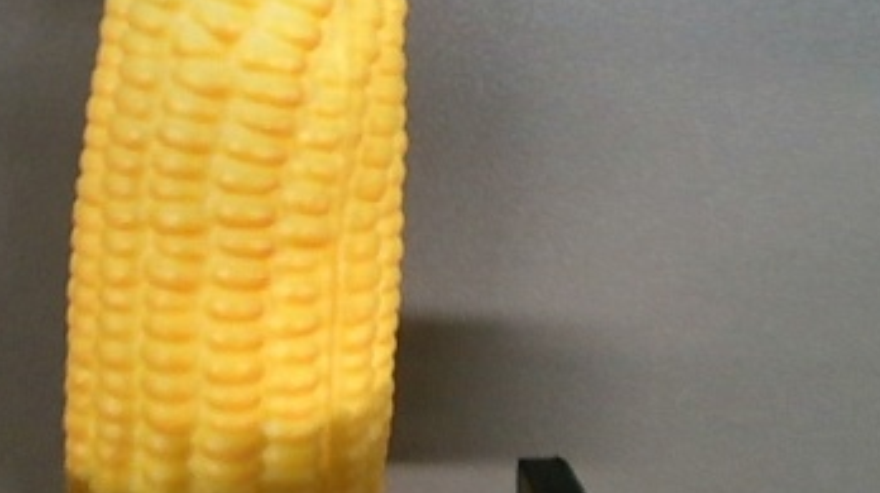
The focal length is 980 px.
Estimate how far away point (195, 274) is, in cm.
11.7
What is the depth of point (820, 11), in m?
0.150
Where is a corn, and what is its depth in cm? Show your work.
Position in the image: (233, 269)
Endpoints: (78, 161), (404, 172)
Size in the image = √((404 - 78)² + (172 - 161)²) = 326 px
Real size ≈ 4.2 cm
Distance = focal length × real size / size in the image = 980 × 4.2 / 326 = 12.6 cm
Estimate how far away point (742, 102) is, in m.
0.154
